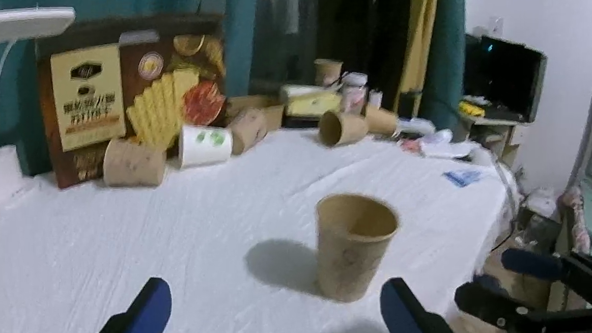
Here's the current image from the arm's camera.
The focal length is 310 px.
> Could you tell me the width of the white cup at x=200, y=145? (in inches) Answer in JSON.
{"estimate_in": 2.4}
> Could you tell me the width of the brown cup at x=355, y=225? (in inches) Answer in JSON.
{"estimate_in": 2.2}
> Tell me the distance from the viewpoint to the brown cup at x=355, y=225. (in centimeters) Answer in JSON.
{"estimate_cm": 29.5}
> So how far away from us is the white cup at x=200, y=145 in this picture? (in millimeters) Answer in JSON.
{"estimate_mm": 485}
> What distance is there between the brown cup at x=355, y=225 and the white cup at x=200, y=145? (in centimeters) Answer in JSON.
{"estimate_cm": 29.5}
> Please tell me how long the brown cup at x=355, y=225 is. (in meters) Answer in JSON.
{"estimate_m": 0.098}
